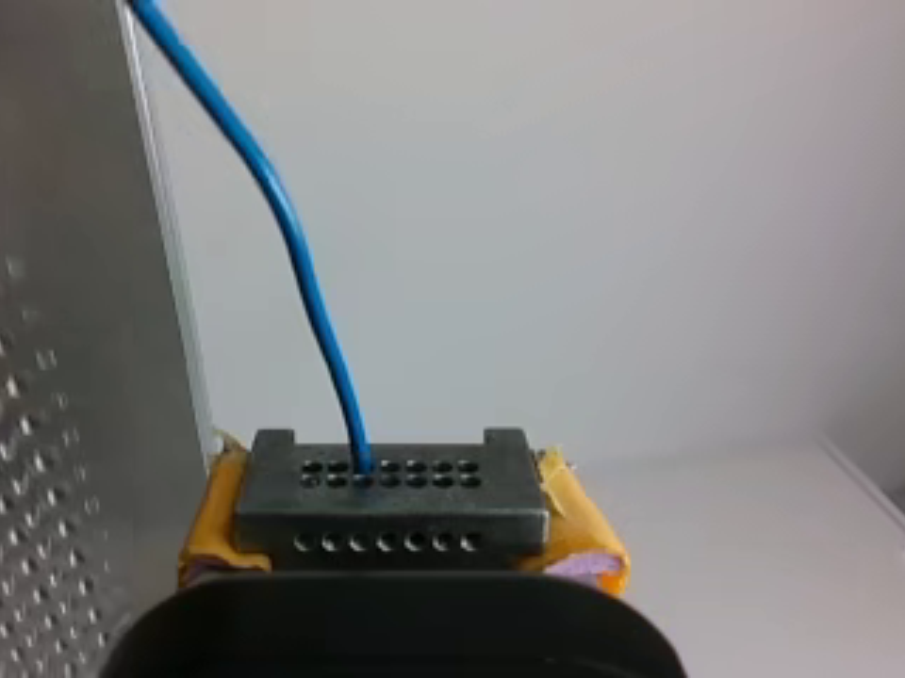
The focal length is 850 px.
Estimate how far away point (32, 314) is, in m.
0.305
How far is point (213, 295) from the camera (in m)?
1.067
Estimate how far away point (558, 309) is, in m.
1.211
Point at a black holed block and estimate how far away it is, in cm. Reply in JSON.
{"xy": [394, 490], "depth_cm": 12.0}
